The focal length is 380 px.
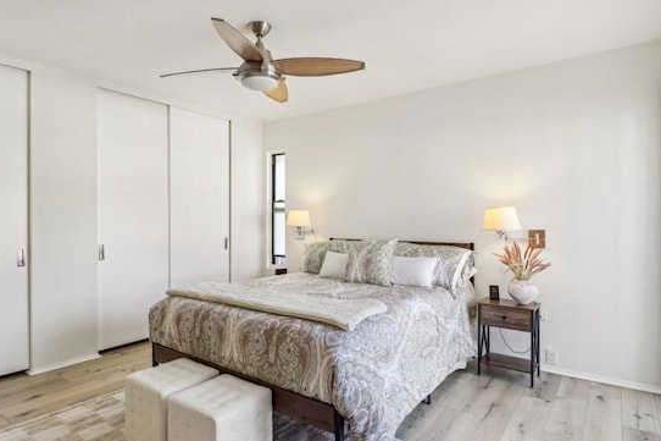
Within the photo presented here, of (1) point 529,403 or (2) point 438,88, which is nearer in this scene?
(1) point 529,403

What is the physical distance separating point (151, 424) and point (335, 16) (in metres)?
2.79

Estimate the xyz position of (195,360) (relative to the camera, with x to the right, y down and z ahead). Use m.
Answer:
(-0.92, 0.96, 2.59)

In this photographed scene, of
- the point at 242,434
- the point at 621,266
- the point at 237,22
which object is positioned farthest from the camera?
the point at 621,266

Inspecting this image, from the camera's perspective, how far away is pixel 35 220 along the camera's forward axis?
3.38 metres

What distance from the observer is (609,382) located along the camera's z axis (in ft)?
10.5

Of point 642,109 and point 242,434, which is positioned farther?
point 642,109

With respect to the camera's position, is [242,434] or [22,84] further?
[22,84]

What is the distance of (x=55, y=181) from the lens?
3.52 m

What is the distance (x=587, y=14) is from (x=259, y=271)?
4.63 m

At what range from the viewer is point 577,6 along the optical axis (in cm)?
258

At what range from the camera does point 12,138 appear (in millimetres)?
3290

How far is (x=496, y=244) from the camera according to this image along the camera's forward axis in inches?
146

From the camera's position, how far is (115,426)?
2492mm

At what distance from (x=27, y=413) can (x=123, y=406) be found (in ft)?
2.14

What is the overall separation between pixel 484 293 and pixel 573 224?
100 cm

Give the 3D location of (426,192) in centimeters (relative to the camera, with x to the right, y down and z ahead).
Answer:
(102, -30, 415)

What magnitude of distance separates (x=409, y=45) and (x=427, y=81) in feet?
2.92

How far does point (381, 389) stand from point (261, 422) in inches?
26.4

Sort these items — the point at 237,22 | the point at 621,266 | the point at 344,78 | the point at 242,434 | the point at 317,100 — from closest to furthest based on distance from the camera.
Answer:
1. the point at 242,434
2. the point at 237,22
3. the point at 621,266
4. the point at 344,78
5. the point at 317,100

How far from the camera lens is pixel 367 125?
181 inches

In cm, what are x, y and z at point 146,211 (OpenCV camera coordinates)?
(-207, -10, 426)

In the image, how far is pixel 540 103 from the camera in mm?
3520
